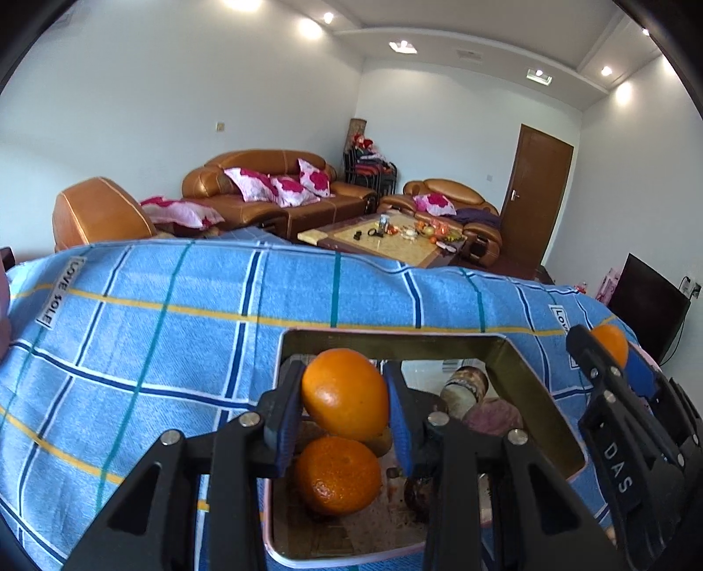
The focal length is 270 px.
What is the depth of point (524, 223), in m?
3.23
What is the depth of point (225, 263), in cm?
23.8
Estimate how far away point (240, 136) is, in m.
2.20
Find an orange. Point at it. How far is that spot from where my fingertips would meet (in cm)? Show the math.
Where the fingertips would meet: pixel (343, 370), depth ≈ 13.1 cm
Orange: pixel (342, 389), depth ≈ 9.5 cm
Ahead = object depth − fingertip depth = 9.5 − 13.1 = -3.6 cm
Right of the fingertips ≈ 0.0 cm
Down from the fingertips ≈ -0.2 cm
Straight-line distance = √(ahead² + right² + down²) = √((-3.6)² + 0.0² + (-0.2)²) = 3.6 cm
